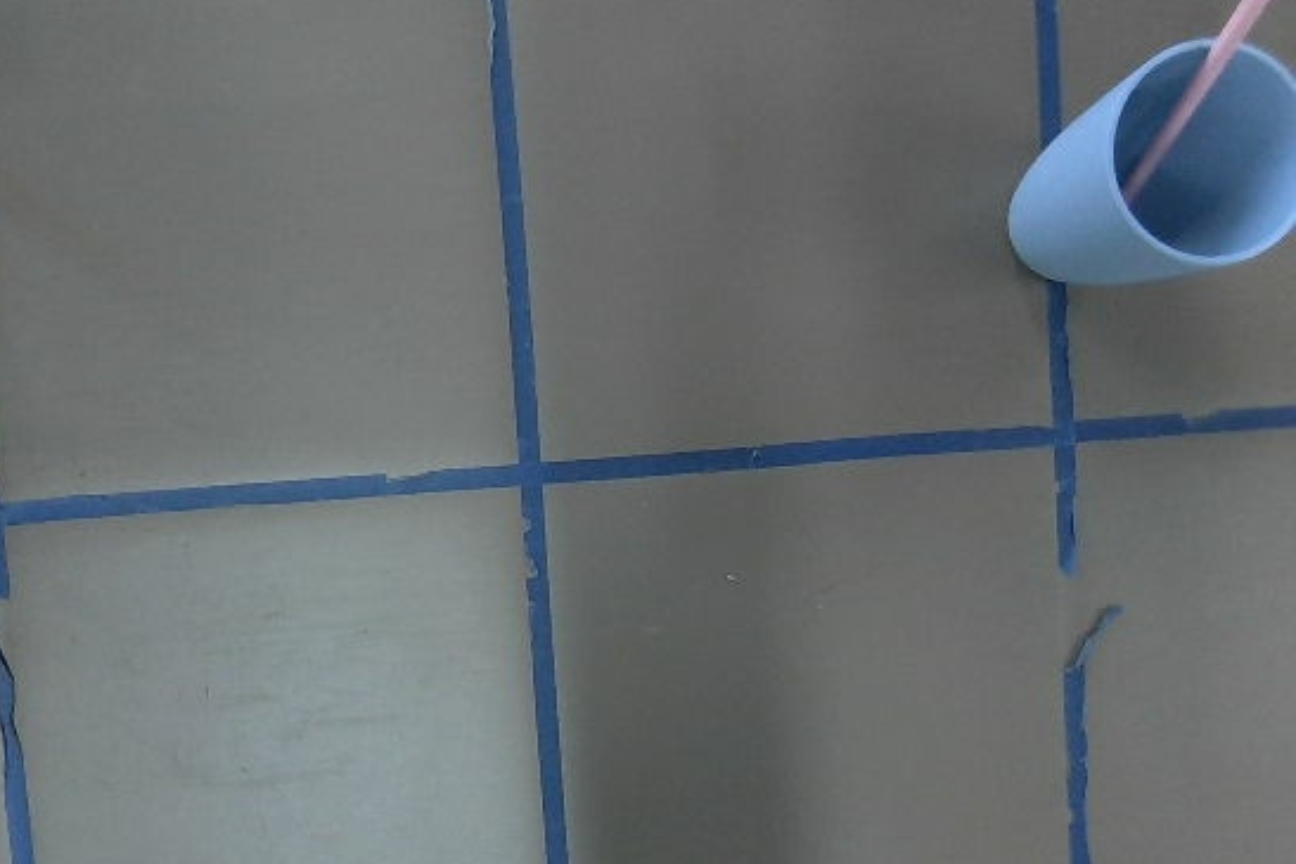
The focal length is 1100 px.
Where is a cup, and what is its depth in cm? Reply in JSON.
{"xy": [1155, 181], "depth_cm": 46.4}
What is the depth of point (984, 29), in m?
0.483
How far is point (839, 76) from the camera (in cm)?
48.3
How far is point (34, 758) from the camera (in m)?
0.496
